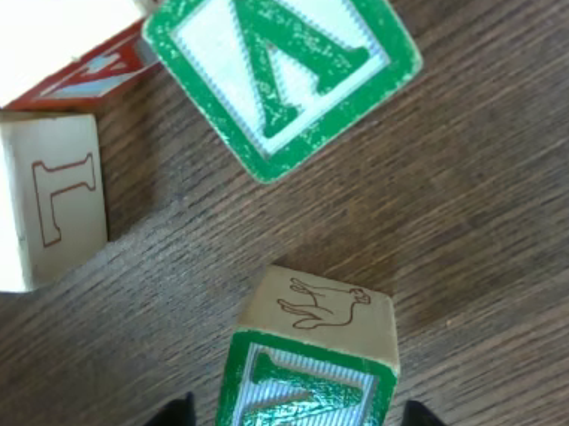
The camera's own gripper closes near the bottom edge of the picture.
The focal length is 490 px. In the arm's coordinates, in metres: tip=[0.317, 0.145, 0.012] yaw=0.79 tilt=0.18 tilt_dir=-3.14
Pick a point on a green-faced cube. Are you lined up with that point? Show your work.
Green-faced cube: pixel (287, 51)
Spot straight below the gripper: (295, 423)
Error right in the image ≈ 0.000 m
Error up in the image ≈ 0.067 m
Image right, in the arm's axes = (cos(yaw), sin(yaw)) = (cos(0.79), sin(0.79)) = (0.704, 0.710)
Image up, in the arm's axes = (-sin(yaw), cos(yaw)) = (-0.710, 0.704)
Move = error right * image right + error up * image up = 0.000 * (0.704, 0.710) + 0.067 * (-0.710, 0.704) = (-0.048, 0.047) m
Target = tip + move = (0.317, 0.145) + (-0.048, 0.047) = (0.269, 0.192) m
Distance to move = sqrt((-0.048)^2 + 0.047^2) = 0.067 m
Lined up (within 0.02 m)? 0.067 >= 0.02, so no
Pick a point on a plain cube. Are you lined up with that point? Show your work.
Plain cube: pixel (48, 30)
Spot straight below the gripper: (295, 423)
Error right in the image ≈ -0.036 m
Error up in the image ≈ 0.070 m
Image right, in the arm's axes = (cos(yaw), sin(yaw)) = (cos(0.79), sin(0.79)) = (0.704, 0.710)
Image up, in the arm's axes = (-sin(yaw), cos(yaw)) = (-0.710, 0.704)
Move = error right * image right + error up * image up = -0.036 * (0.704, 0.710) + 0.070 * (-0.710, 0.704) = (-0.075, 0.024) m
Target = tip + move = (0.317, 0.145) + (-0.075, 0.024) = (0.242, 0.169) m
Distance to move = sqrt((-0.075)^2 + 0.024^2) = 0.079 m
Lined up (within 0.02 m)? 0.079 >= 0.02, so no
